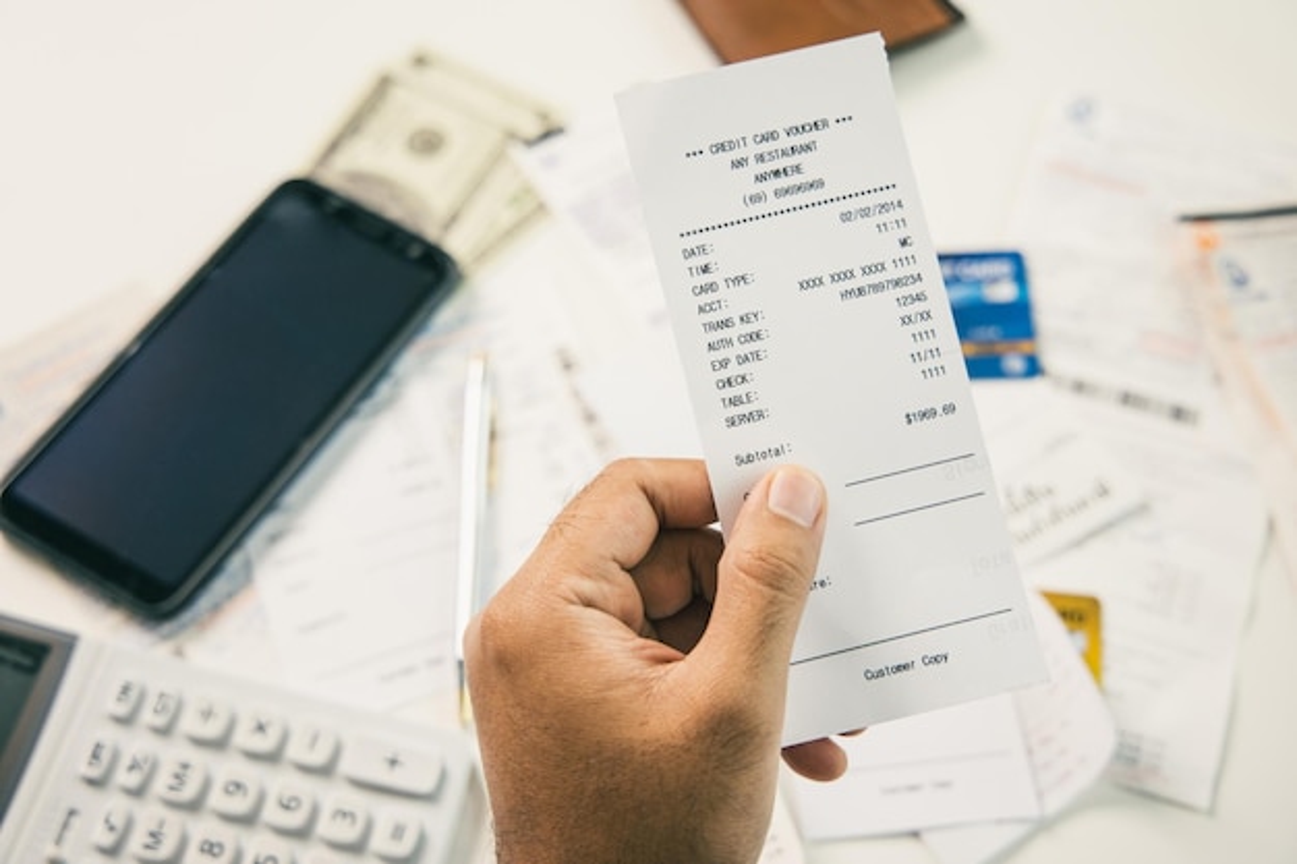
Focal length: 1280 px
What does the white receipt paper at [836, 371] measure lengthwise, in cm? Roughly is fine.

It measures roughly 21 centimetres.

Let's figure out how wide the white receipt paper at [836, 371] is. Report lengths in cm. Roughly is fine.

Approximately 8 centimetres.

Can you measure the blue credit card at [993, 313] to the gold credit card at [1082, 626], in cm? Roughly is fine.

About 14 centimetres apart.

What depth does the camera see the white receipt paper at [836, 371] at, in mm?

The white receipt paper at [836, 371] sits about 394 millimetres away.

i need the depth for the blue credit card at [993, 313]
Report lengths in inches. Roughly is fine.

Roughly 21 inches from the viewpoint.

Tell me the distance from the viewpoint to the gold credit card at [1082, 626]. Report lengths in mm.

I'd estimate 487 millimetres.

